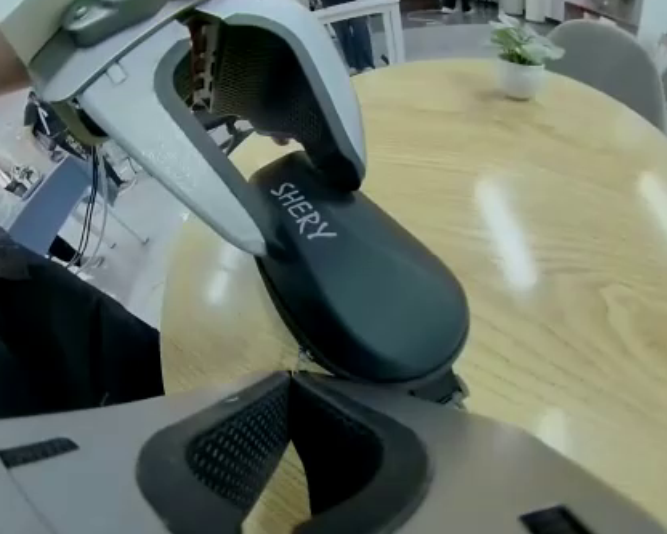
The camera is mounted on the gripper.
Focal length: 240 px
Q1. So how far away from us is the spot at pixel (372, 247) in this picture? Tell me briefly.
A1. Looks like 0.118 m.

Q2. How far does the spot at pixel (191, 140) lie from the point of view of this shot? Tell me briefly.
A2. Roughly 0.091 m from the viewpoint.

Q3. Figure out whether the spot at pixel (308, 249) or the spot at pixel (148, 319) is nearer the camera. Tell me briefly.
A3. The spot at pixel (308, 249) is closer to the camera.

Q4. Quick one: depth of the spot at pixel (359, 323)? Tell me briefly.
A4. It's roughly 0.108 m from the lens.

Q5. Of the spot at pixel (157, 226) and the spot at pixel (436, 313), which one is farther from the camera? Tell me briefly.
A5. The spot at pixel (157, 226) is farther.

